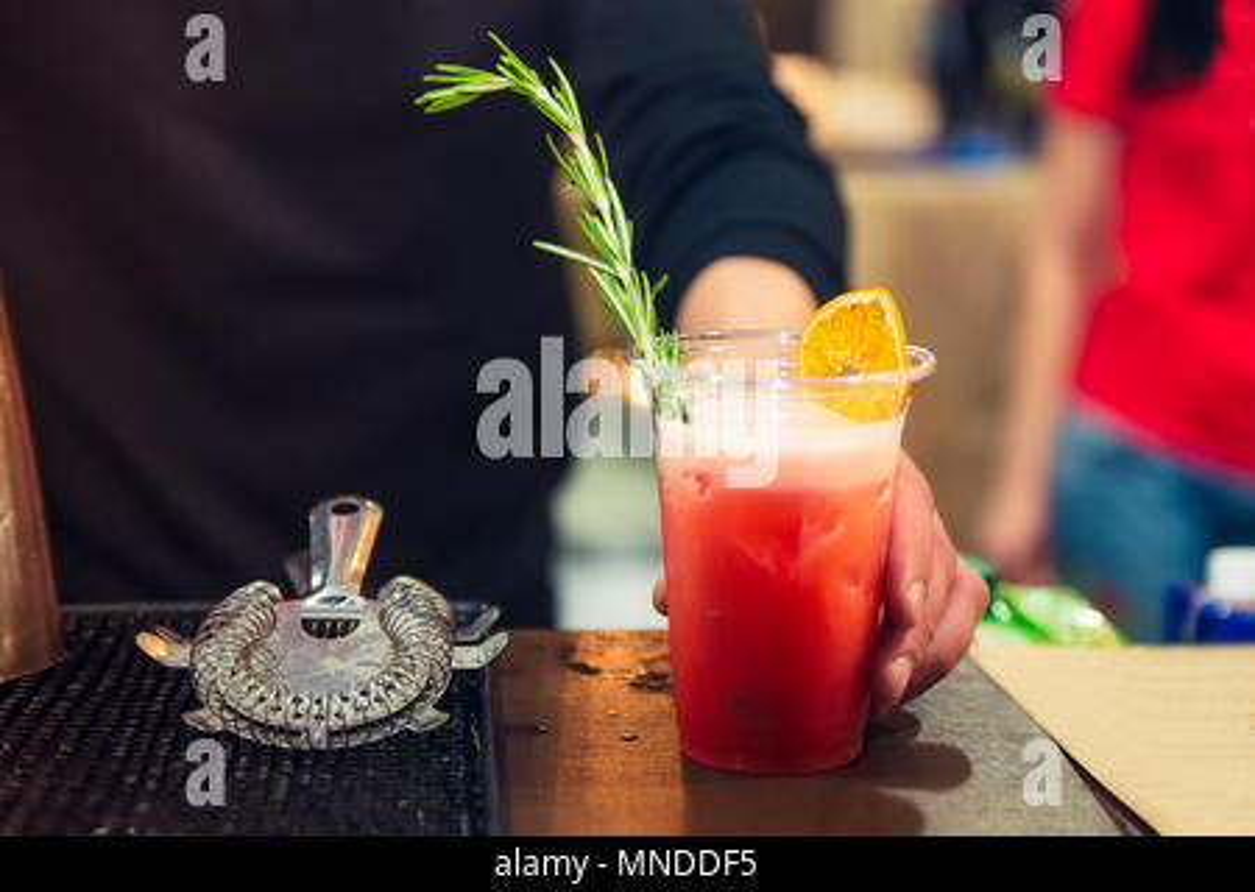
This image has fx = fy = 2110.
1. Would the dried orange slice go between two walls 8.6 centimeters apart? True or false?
True.
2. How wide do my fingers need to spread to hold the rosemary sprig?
3.0 centimeters.
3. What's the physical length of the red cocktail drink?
12.3 centimeters.
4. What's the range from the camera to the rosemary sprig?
62.0 centimeters.
